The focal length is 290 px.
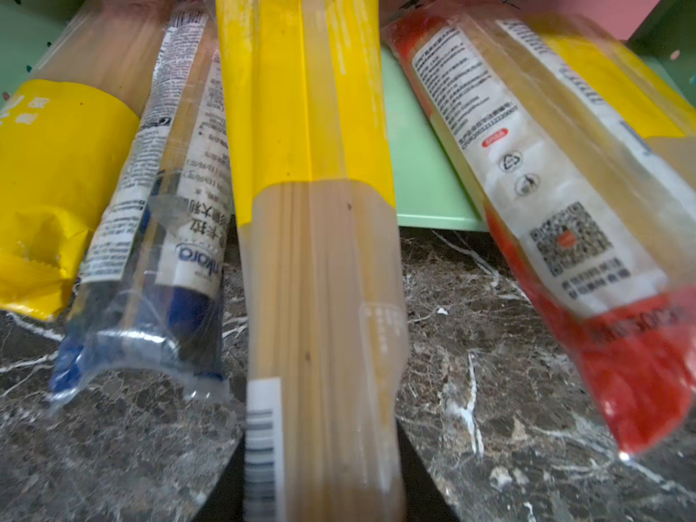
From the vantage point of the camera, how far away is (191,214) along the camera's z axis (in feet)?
0.428

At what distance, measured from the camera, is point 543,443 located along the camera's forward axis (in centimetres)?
24.8

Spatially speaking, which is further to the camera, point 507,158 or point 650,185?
point 507,158

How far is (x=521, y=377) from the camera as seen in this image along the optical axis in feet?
0.881

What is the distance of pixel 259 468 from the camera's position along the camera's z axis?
0.185 ft

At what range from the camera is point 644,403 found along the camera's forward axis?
11.5 centimetres

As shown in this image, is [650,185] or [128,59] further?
[128,59]

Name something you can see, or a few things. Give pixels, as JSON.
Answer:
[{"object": "yellow-banded pack", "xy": [312, 181]}]

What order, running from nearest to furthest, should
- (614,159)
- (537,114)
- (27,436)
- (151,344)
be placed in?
(151,344) < (614,159) < (537,114) < (27,436)

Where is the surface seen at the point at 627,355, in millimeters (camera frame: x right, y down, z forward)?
(101, 32, 117)

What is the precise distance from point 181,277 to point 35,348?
25.2 cm

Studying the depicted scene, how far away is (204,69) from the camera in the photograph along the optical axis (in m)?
0.170

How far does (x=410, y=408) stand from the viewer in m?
0.249

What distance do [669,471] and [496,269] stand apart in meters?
0.181

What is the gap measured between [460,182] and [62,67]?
25.7 centimetres

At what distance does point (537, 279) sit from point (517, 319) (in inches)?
6.63

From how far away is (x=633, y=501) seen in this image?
0.781 feet

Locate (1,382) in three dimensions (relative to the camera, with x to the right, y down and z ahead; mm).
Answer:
(-296, 97, 228)
